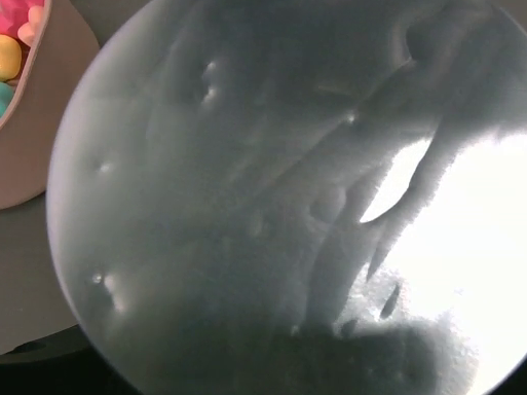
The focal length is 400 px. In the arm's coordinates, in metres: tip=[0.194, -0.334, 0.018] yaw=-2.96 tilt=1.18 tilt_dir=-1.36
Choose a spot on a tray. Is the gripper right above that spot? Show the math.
Tray: pixel (36, 170)
Going straight down, the gripper lands at: (326, 273)
Error right in the picture: about -0.110 m
Error up in the picture: about 0.037 m
Picture right, in the arm's axes = (cos(yaw), sin(yaw)) = (cos(-2.96), sin(-2.96)) = (-0.984, -0.181)
Picture up, in the arm's axes = (-sin(yaw), cos(yaw)) = (0.181, -0.984)
Move = error right * picture right + error up * picture up = -0.110 * (-0.984, -0.181) + 0.037 * (0.181, -0.984) = (0.115, -0.016) m
New position = tip + move = (0.194, -0.334) + (0.115, -0.016) = (0.309, -0.350) m
Distance to move = sqrt(0.115^2 + (-0.016)^2) = 0.116 m
Lined up (within 0.02 m)? 0.116 >= 0.02, so no
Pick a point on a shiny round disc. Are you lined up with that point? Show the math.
Shiny round disc: pixel (318, 211)
Going straight down, the gripper lands at: (326, 273)
Error right in the picture: about 0.006 m
Error up in the picture: about -0.007 m, after correcting for the viewing angle (in raw pixels, the point is above the landing spot)
Picture right, in the arm's axes = (cos(yaw), sin(yaw)) = (cos(-2.96), sin(-2.96)) = (-0.984, -0.181)
Picture up, in the arm's axes = (-sin(yaw), cos(yaw)) = (0.181, -0.984)
Move = error right * picture right + error up * picture up = 0.006 * (-0.984, -0.181) + (-0.007) * (0.181, -0.984) = (-0.007, 0.006) m
New position = tip + move = (0.194, -0.334) + (-0.007, 0.006) = (0.187, -0.328) m
Distance to move = sqrt((-0.007)^2 + 0.006^2) = 0.009 m
Lined up (within 0.02 m)? 0.009 < 0.02, so yes
